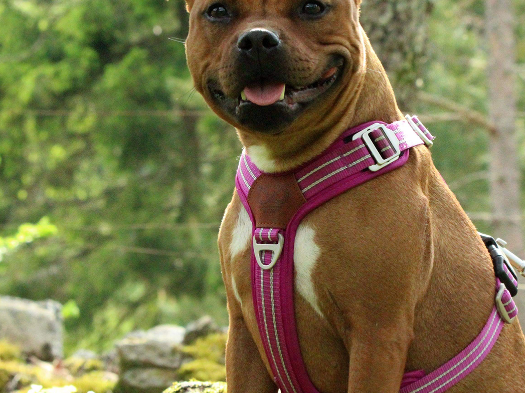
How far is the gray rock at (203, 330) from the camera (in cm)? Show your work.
Endpoints: (182, 342), (217, 325)
True size ≈ 29.9 cm
Size in pixels = sqrt((217 - 182)^2 + (342 - 325)^2) = 39 px
Focal length ≈ 800 px
Distance from the camera = focal length * true size / size in pixels = 800 * 29.9 / 39 = 613.3 cm
